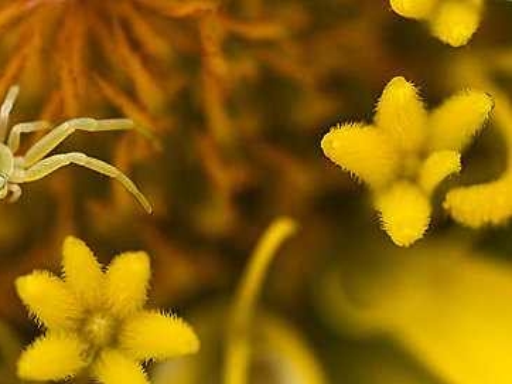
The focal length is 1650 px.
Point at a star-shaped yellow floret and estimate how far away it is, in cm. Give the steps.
Location: (99, 323)
Opposite edges: (16, 284), (195, 352)
Apparent size = sqrt((195 - 16)^2 + (352 - 284)^2) = 191 px
Actual size ≈ 1.0 cm
Depth = focal length * actual size / apparent size = 1650 * 1.0 / 191 = 8.6 cm
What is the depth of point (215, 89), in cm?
10.0
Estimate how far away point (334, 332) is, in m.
0.10
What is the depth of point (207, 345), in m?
0.10
